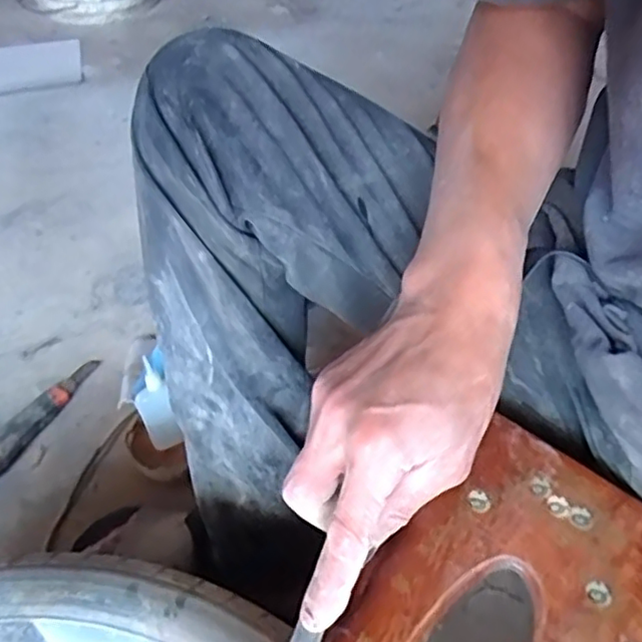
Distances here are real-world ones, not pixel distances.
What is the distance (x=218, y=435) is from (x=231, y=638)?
17.1 centimetres

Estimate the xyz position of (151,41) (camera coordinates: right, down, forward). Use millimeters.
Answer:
(-407, -674, 1443)

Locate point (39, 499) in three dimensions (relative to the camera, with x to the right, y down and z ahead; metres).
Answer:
(-0.295, 0.186, 0.649)

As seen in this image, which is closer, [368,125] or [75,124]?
[368,125]

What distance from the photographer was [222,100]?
1.280ft

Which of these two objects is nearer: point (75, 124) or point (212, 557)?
point (212, 557)

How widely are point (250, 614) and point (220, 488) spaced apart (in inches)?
5.29

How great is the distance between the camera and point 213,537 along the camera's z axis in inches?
20.52

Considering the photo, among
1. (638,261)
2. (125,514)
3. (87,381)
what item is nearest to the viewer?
(638,261)

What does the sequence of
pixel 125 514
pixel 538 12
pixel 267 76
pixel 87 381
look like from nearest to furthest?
pixel 538 12, pixel 267 76, pixel 125 514, pixel 87 381

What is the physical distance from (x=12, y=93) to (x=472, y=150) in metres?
1.162

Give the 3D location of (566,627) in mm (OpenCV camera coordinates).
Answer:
(112, 141, 307)

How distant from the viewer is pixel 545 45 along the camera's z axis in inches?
13.78

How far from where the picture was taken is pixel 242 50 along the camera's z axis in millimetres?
400

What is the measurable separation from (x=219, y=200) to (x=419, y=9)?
4.550 feet

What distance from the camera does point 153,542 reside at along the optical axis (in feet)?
1.874

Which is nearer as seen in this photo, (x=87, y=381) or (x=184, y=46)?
(x=184, y=46)

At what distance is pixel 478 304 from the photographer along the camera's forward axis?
1.022 ft

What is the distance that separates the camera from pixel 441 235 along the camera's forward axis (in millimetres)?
332

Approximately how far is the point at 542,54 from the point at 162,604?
402 mm

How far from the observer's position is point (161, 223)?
0.451m

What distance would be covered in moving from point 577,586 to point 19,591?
1.083 feet

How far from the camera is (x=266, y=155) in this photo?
40.2 cm
